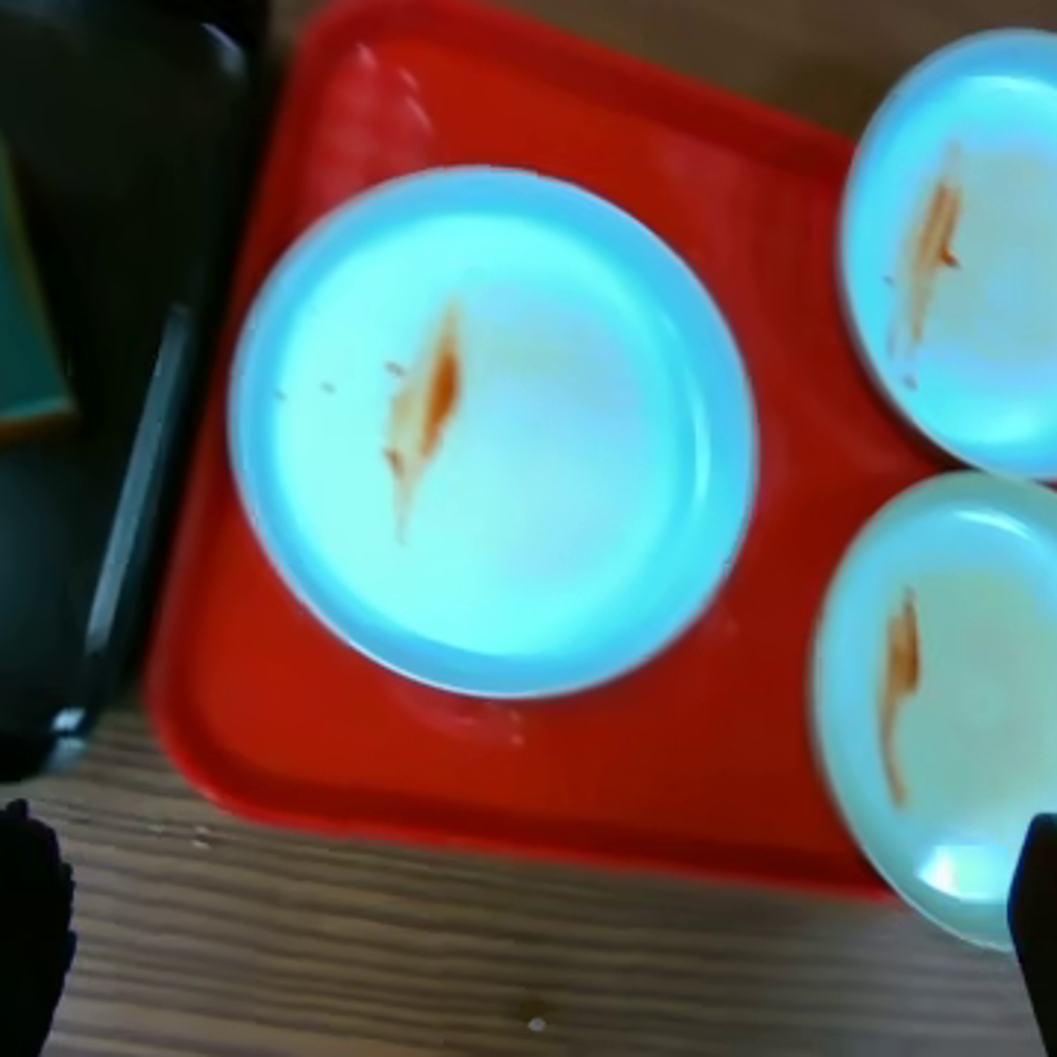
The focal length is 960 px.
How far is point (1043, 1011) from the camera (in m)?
0.090
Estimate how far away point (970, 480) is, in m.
0.388
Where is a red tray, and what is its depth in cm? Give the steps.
Position in the image: (644, 776)
Edges: (504, 850), (625, 58)
Apparent size = sqrt((625 - 504)**2 + (850 - 58)**2) = 801 px
Real size ~ 30.4 cm
Distance from the camera = focal length * real size / apparent size = 960 * 30.4 / 801 = 36.4 cm
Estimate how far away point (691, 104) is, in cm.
38.1
